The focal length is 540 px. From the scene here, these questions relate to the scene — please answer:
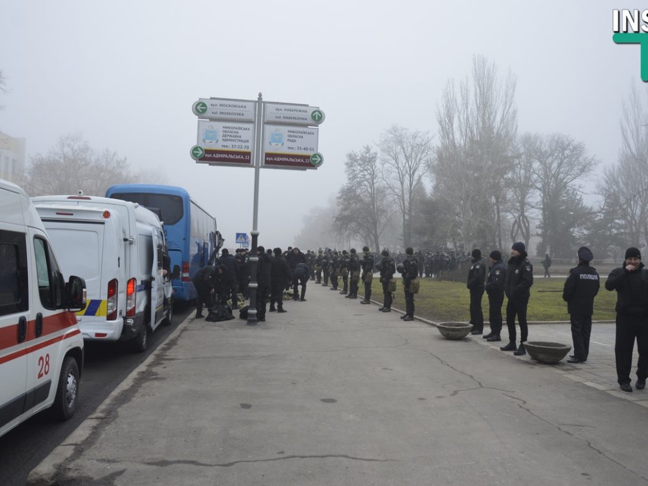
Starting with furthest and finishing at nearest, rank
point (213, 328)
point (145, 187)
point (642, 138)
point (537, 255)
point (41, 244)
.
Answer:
point (537, 255), point (642, 138), point (145, 187), point (213, 328), point (41, 244)

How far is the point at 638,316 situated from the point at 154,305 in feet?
25.9

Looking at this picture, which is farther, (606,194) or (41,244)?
(606,194)

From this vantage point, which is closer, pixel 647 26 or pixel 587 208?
pixel 647 26

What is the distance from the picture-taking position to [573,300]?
8673mm

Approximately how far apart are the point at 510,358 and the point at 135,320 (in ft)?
20.4

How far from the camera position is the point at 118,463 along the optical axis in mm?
4324

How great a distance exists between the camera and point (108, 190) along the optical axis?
1586cm

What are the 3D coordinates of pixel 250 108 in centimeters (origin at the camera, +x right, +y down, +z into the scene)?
(-194, -357, 1422)

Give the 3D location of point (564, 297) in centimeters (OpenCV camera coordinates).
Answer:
(396, 89, 872)

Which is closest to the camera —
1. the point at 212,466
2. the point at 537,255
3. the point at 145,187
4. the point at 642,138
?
the point at 212,466

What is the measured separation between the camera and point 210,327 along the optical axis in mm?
12900

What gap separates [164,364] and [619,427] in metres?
6.25

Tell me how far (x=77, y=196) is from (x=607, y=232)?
6364 centimetres

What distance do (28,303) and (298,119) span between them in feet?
35.3

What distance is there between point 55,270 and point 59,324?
53 cm

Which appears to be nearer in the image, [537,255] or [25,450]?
[25,450]

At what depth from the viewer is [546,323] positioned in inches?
534

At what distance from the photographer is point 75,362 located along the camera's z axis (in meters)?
5.67

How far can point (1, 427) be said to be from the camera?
13.5 feet

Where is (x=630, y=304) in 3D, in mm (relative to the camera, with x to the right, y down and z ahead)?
(3956, 798, 6820)

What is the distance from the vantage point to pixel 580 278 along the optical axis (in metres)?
8.52

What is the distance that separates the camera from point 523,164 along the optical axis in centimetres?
5895
